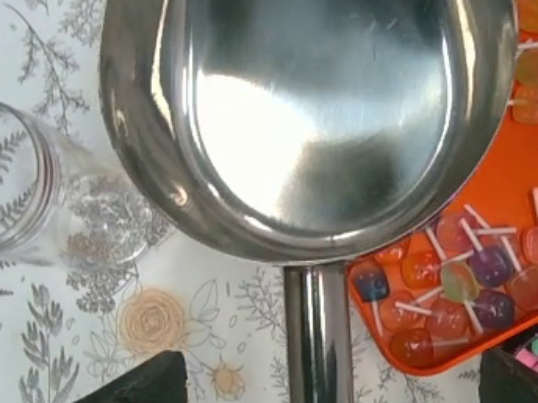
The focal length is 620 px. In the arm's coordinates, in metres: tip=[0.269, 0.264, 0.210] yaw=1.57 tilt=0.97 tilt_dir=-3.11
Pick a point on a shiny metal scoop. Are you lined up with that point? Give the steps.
Shiny metal scoop: pixel (308, 60)
Going straight down, the gripper lands at: (337, 363)
Gap right in the picture ≈ -0.004 m
Gap up in the picture ≈ 0.069 m
Picture right, in the arm's axes = (cos(yaw), sin(yaw)) = (cos(1.57), sin(1.57)) = (0.001, 1.000)
Picture up, in the arm's axes = (-sin(yaw), cos(yaw)) = (-1.000, 0.001)
Move = gap right × picture right + gap up × picture up = -0.004 × (0.001, 1.000) + 0.069 × (-1.000, 0.001) = (-0.069, -0.004) m
Target = tip + move = (0.269, 0.264) + (-0.069, -0.004) = (0.200, 0.260) m
Distance to move = √((-0.069)² + (-0.004)²) = 0.069 m
Lined up (within 0.02 m)? 0.069 ≥ 0.02, so no
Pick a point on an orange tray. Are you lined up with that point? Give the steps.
Orange tray: pixel (527, 155)
Going straight down, the gripper lands at: (337, 363)
Gap right in the picture ≈ 0.097 m
Gap up in the picture ≈ 0.110 m
Picture right, in the arm's axes = (cos(yaw), sin(yaw)) = (cos(1.57), sin(1.57)) = (0.001, 1.000)
Picture up, in the arm's axes = (-sin(yaw), cos(yaw)) = (-1.000, 0.001)
Move = gap right × picture right + gap up × picture up = 0.097 × (0.001, 1.000) + 0.110 × (-1.000, 0.001) = (-0.110, 0.097) m
Target = tip + move = (0.269, 0.264) + (-0.110, 0.097) = (0.159, 0.361) m
Distance to move = √((-0.110)² + 0.097²) = 0.147 m
Lined up (within 0.02 m)? 0.147 ≥ 0.02, so no
